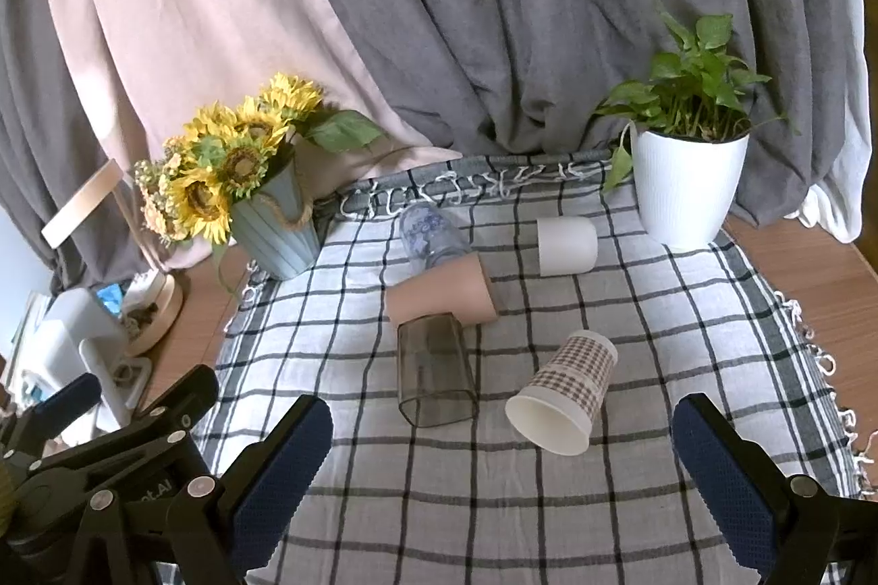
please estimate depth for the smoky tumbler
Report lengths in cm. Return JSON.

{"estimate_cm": 35}

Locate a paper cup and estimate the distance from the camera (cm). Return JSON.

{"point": [566, 391], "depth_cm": 30}

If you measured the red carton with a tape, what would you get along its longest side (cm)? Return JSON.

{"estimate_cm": null}

